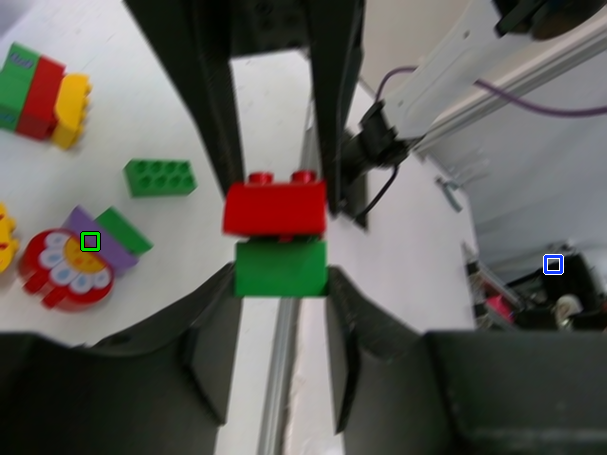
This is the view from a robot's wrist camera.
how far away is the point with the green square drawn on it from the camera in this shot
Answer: 28.5 centimeters
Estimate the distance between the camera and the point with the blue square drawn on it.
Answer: 186.0 centimeters
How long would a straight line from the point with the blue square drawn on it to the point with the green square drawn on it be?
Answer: 215.1 centimeters
